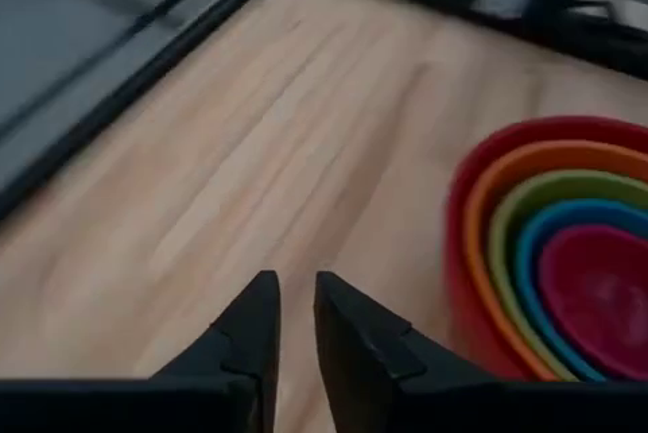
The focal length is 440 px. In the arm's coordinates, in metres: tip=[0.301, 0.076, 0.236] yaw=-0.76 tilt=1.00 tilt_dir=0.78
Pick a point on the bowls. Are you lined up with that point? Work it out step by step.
Bowls: pixel (586, 261)
Where the gripper would land if lowered vertically: below the image
Error right in the image ≈ 0.241 m
Error up in the image ≈ 0.123 m
Image right, in the arm's axes = (cos(yaw), sin(yaw)) = (cos(-0.76), sin(-0.76)) = (0.725, -0.689)
Image up, in the arm's axes = (-sin(yaw), cos(yaw)) = (0.689, 0.725)
Move = error right × image right + error up × image up = 0.241 × (0.725, -0.689) + 0.123 × (0.689, 0.725) = (0.259, -0.077) m
Goal = tip + move = (0.301, 0.076) + (0.259, -0.077) = (0.560, -0.001) m
Length of the move = √(0.259² + (-0.077)²) = 0.270 m
Lined up (within 0.02 m)? 0.270 ≥ 0.02, so no
